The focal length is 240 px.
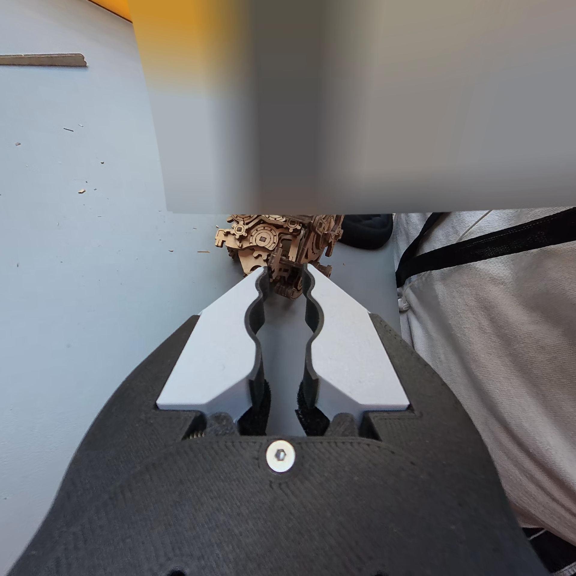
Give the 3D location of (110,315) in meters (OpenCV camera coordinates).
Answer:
(-0.105, 0.016, 0.143)

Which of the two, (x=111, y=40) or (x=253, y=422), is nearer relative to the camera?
(x=253, y=422)

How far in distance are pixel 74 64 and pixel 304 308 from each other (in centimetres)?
31.8

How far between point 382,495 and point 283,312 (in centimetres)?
14.1

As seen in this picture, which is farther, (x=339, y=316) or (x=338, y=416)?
(x=339, y=316)

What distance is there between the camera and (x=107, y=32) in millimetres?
275

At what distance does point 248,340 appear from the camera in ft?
0.273

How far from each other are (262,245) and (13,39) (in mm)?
316

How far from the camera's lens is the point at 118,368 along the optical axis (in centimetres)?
13.2

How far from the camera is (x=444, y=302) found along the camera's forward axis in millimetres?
182

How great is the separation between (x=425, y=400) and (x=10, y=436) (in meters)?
0.169

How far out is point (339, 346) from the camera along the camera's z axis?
0.263 feet

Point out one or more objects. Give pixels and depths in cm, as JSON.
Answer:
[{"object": "wooden model", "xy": [277, 246], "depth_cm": 15.1}]

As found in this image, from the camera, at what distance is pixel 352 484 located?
46 mm

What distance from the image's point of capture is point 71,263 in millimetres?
149

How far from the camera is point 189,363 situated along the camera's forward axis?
7.5 centimetres

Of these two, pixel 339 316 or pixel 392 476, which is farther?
pixel 339 316

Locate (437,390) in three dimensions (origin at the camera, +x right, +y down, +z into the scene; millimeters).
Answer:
(41, 28, 67)
